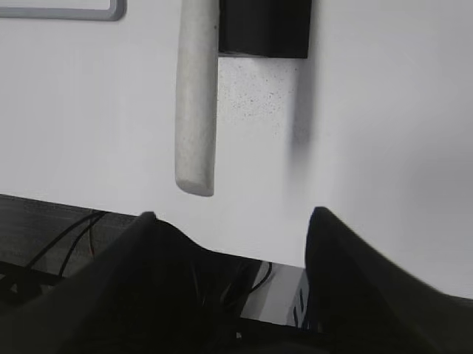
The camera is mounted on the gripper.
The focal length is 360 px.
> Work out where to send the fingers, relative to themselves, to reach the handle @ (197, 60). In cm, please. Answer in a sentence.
Your fingertips get to the handle @ (197, 60) if you move the hand 1.5 cm to the left, 4.7 cm up and 7.3 cm forward.
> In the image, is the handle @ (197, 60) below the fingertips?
No.
